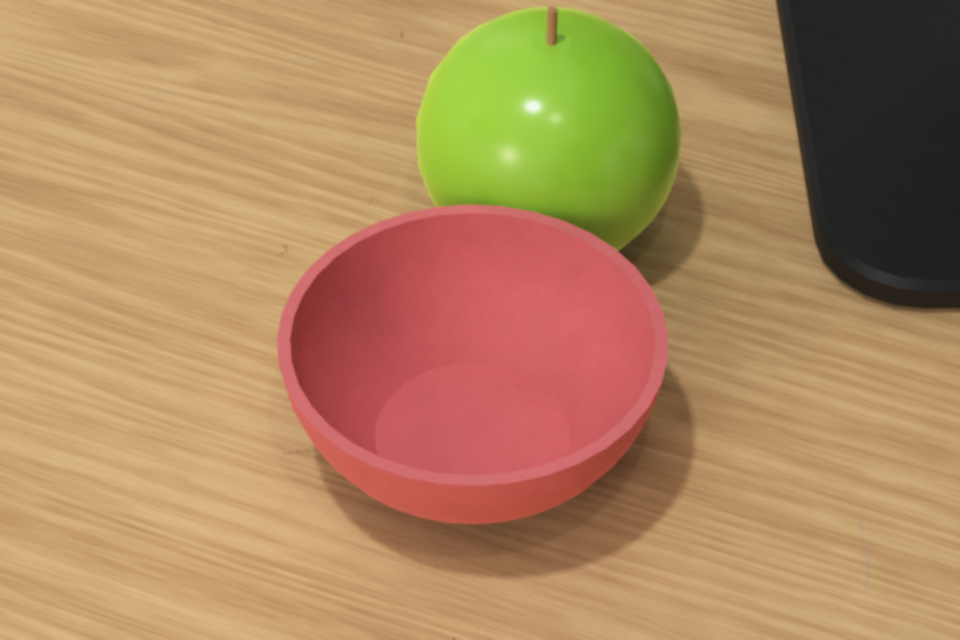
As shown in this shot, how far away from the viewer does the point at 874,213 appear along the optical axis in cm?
62.9

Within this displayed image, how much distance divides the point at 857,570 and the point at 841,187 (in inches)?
4.72

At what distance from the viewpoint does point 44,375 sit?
0.602 metres

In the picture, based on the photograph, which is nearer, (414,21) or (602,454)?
(602,454)

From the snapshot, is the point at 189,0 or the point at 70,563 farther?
the point at 189,0

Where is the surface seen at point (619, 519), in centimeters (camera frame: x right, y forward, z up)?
(3.3, 57.0, -4.7)

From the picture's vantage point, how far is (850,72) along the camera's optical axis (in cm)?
66.9

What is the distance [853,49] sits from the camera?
0.676 meters

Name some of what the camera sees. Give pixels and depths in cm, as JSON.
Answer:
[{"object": "bowl", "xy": [472, 360], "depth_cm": 60.0}]

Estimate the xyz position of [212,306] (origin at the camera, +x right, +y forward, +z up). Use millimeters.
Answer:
(-68, 619, 3)

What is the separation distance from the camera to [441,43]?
693 millimetres

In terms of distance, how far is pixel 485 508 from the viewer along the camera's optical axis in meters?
0.537

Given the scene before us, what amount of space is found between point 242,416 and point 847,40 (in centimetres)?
20.8

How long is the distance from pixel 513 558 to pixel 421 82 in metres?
0.172

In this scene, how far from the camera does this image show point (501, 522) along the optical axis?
1.867ft

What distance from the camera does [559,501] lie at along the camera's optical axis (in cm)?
54.7

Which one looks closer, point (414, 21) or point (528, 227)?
point (528, 227)

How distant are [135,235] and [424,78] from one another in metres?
0.098
